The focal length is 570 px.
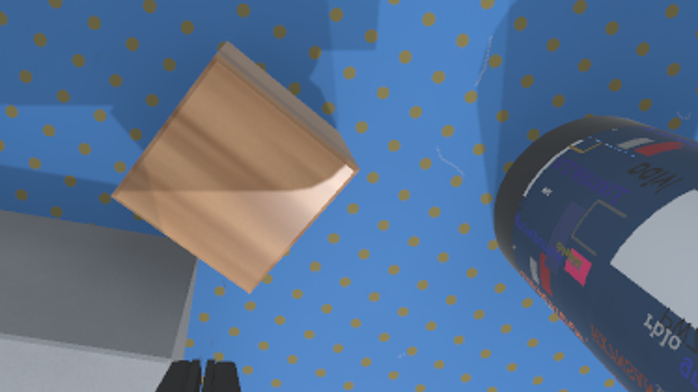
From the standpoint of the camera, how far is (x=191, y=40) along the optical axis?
15.7 cm

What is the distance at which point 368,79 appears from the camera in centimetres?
16.8

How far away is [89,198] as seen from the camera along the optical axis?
0.167 meters

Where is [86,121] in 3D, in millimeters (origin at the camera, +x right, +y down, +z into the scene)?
(-78, -22, 160)

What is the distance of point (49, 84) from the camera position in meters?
0.155

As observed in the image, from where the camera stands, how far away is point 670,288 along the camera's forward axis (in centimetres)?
11.3

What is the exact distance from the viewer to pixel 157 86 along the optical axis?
0.525ft

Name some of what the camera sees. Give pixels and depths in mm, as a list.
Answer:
- block [238,170]: 129 mm

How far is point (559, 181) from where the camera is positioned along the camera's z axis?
0.159m

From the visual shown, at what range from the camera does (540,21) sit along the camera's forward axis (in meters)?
0.171
